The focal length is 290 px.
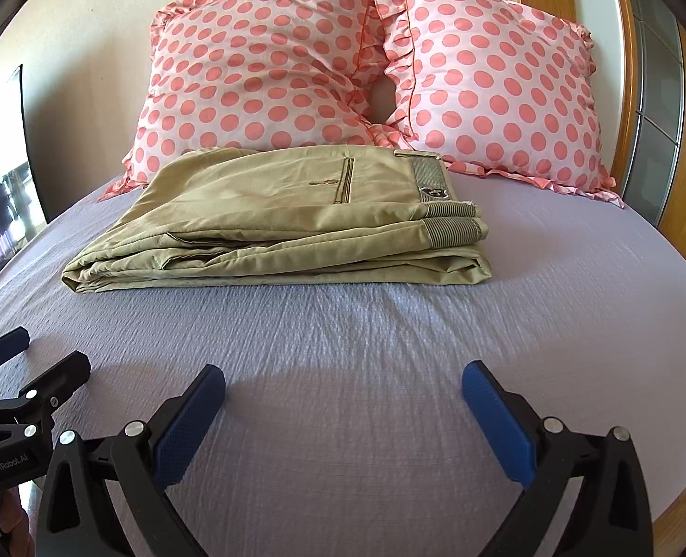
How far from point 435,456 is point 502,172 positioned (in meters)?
0.386

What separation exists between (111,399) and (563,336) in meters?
0.245

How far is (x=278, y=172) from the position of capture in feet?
0.880

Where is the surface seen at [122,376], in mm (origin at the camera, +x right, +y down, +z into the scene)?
(-114, 50, 108)

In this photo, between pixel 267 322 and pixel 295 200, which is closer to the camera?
pixel 267 322

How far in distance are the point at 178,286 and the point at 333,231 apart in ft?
0.352

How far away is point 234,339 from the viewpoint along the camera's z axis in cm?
13.2

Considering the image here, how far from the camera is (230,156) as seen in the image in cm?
31.8

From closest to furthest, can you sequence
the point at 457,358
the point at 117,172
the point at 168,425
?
the point at 168,425 → the point at 457,358 → the point at 117,172

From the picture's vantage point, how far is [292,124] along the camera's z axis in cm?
35.4

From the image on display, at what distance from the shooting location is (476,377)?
9.5 cm

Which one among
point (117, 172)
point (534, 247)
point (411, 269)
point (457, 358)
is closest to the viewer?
point (457, 358)

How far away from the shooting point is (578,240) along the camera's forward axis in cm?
21.4

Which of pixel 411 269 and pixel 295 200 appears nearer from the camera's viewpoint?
pixel 411 269

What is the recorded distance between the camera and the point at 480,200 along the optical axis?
0.895 feet

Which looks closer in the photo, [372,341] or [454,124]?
[372,341]

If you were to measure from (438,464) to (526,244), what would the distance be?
7.67 inches

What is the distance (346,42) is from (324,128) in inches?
7.36

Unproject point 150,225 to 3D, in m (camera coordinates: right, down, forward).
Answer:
(-0.153, -0.043, 0.187)

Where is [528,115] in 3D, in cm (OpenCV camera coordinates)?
(25.8, -22.9, 28.6)

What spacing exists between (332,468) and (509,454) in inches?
2.36

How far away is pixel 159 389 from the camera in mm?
106

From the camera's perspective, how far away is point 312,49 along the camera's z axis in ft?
1.136
